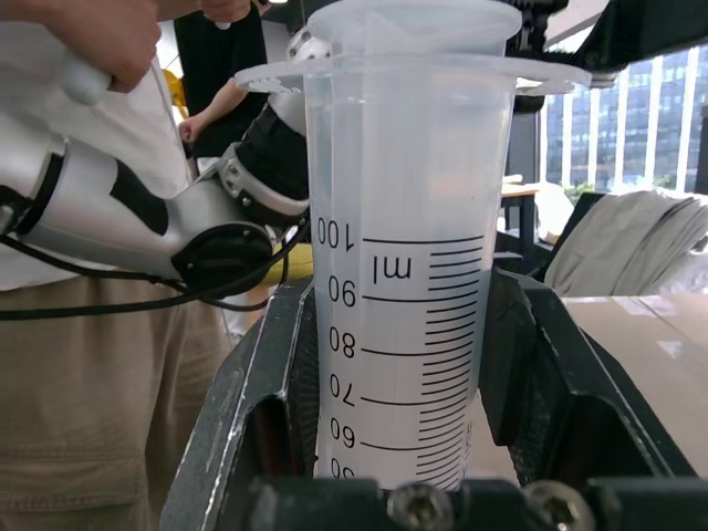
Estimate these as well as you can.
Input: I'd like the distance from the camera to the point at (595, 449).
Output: Approx. 0.061 metres.
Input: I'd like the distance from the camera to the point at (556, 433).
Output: Approx. 0.063 metres.
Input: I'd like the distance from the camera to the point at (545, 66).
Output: Approx. 0.073 metres.
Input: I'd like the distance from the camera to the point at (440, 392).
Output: Approx. 0.086 metres.
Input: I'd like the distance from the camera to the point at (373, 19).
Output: Approx. 0.070 metres.
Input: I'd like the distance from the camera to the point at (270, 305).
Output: Approx. 0.083 metres.
